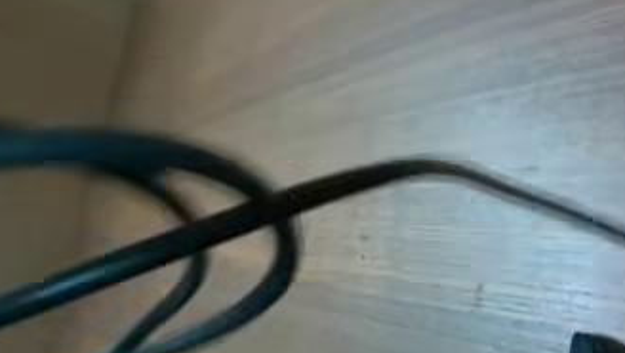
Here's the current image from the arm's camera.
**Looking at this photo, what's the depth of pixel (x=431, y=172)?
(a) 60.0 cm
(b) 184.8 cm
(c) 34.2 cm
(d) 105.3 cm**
(c) 34.2 cm

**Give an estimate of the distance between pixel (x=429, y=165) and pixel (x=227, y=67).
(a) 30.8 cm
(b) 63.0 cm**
(a) 30.8 cm

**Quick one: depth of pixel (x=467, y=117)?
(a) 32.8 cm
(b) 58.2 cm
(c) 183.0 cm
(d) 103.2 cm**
(a) 32.8 cm

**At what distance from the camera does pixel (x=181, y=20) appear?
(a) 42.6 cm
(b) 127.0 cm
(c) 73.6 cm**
(c) 73.6 cm

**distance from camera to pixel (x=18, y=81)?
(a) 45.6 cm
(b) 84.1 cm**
(b) 84.1 cm

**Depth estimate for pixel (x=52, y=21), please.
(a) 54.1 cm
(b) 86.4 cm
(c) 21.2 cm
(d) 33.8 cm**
(b) 86.4 cm

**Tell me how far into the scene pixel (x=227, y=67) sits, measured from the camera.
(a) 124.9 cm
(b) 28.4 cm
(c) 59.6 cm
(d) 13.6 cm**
(c) 59.6 cm

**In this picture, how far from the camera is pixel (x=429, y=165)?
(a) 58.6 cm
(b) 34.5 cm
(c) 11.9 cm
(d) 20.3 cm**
(b) 34.5 cm

